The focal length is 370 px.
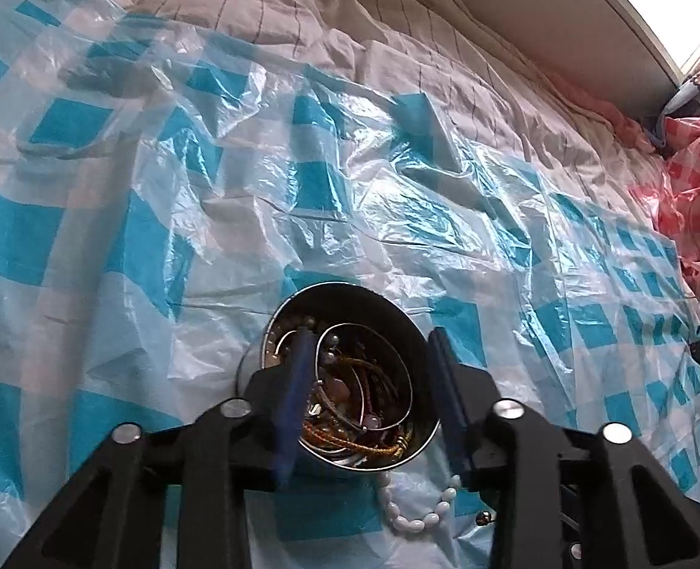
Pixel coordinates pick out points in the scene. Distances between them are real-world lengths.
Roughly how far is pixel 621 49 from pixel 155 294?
1383 millimetres

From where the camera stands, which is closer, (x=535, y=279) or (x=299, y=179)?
(x=299, y=179)

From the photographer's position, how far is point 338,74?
16.29 inches

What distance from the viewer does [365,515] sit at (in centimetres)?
17.3

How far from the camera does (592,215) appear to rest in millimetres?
561

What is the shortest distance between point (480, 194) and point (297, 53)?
27.9 centimetres

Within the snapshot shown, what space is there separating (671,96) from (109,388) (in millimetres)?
1720

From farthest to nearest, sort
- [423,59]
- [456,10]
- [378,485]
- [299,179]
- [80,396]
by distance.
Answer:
[456,10] → [423,59] → [299,179] → [378,485] → [80,396]

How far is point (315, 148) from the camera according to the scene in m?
0.313

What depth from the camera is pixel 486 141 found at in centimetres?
50.1

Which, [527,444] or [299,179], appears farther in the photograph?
[299,179]

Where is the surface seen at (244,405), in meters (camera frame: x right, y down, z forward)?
(-0.025, 0.029, 0.084)

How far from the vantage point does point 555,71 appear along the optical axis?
2.880ft

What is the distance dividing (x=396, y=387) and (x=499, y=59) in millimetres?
924

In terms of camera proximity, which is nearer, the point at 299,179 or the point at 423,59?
the point at 299,179

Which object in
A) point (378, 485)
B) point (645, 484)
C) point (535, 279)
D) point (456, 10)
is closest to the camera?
point (645, 484)

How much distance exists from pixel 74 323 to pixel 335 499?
6.21 inches

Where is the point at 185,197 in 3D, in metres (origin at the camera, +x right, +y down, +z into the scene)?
(-0.105, -0.053, 0.217)

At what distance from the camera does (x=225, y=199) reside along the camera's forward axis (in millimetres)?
238

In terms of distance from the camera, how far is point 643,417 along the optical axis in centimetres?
29.9

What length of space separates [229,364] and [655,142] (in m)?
1.419

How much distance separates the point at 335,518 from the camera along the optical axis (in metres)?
0.167

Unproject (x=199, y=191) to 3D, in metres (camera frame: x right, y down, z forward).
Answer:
(-0.101, -0.060, 0.231)
